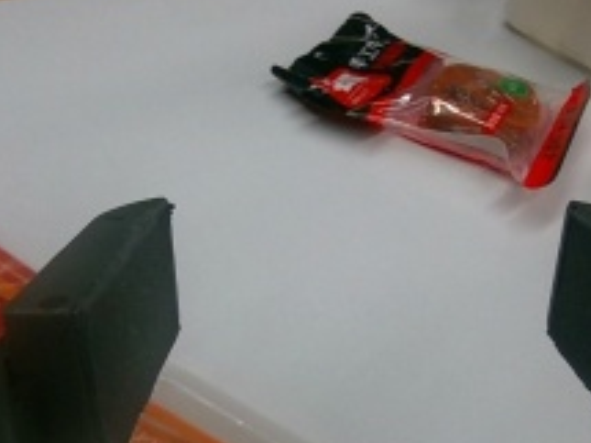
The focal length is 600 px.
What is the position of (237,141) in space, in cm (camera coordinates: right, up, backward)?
(-2.7, 3.7, -29.0)

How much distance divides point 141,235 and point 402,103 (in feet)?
0.743

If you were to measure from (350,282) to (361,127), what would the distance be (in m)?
0.106

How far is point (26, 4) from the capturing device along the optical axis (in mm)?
371

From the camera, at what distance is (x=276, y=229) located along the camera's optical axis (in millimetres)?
248

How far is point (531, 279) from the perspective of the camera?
0.241 metres

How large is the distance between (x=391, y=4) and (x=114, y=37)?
189 mm

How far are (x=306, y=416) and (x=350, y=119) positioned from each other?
16.9 centimetres

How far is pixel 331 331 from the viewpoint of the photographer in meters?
0.213

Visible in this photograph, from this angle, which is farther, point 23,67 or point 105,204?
point 23,67

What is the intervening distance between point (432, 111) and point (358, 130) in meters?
0.038

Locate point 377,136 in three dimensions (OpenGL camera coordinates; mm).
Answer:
(42, 43, -304)

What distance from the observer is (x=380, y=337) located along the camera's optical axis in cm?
21.2

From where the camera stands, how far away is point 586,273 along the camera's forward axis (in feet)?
0.308

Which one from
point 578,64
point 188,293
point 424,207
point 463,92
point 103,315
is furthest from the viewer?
point 578,64

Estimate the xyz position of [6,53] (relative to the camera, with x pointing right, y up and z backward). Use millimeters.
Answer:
(-151, 87, -329)

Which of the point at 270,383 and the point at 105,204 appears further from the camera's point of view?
the point at 105,204

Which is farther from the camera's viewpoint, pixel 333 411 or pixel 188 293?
pixel 188 293

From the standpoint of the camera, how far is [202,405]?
183 mm

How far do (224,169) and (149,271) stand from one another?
182mm

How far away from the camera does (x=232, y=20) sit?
1.254ft

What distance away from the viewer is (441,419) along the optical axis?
7.48 inches

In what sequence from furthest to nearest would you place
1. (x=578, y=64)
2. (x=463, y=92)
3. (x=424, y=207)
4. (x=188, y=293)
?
1. (x=578, y=64)
2. (x=463, y=92)
3. (x=424, y=207)
4. (x=188, y=293)
